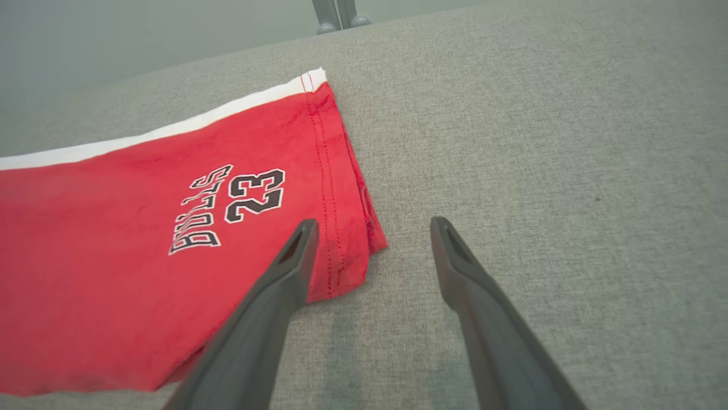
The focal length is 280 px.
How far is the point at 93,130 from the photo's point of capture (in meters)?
0.255

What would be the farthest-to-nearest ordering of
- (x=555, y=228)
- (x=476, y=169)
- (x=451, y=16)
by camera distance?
(x=451, y=16) > (x=476, y=169) > (x=555, y=228)

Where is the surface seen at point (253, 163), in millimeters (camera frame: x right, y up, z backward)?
(-67, 25, -170)

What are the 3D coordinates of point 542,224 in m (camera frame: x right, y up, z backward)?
(0.088, -0.010, -0.136)

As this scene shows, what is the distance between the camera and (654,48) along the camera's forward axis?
0.187 meters

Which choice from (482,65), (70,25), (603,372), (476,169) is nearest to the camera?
(603,372)

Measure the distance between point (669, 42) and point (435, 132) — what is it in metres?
0.191

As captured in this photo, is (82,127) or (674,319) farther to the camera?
(82,127)

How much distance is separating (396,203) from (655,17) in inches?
10.44

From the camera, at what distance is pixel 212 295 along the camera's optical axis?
0.123 m

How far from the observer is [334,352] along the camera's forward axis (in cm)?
12.4

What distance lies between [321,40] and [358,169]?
0.184 meters

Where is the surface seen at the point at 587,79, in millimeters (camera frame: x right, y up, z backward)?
(148, 82, -179)

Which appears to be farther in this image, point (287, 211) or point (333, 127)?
point (333, 127)

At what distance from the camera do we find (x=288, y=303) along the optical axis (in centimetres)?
7.9

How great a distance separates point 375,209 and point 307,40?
0.729 feet

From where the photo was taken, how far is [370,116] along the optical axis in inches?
7.56

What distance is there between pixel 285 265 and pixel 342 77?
184 mm

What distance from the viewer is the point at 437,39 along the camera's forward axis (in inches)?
9.20

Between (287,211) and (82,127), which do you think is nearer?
(287,211)

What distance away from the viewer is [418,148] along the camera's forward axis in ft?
0.559

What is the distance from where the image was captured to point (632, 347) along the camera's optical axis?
0.352 feet
